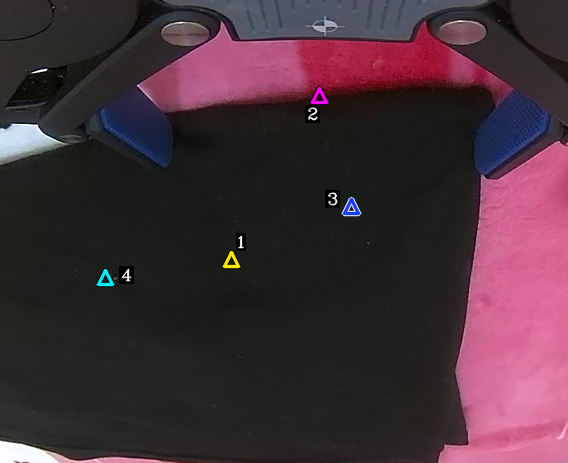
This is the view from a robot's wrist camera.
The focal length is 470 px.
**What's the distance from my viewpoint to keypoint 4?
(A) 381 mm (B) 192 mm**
B

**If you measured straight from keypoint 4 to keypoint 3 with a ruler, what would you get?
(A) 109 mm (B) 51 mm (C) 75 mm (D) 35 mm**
A

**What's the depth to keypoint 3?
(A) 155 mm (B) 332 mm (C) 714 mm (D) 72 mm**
A

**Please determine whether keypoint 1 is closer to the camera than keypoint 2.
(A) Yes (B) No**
B

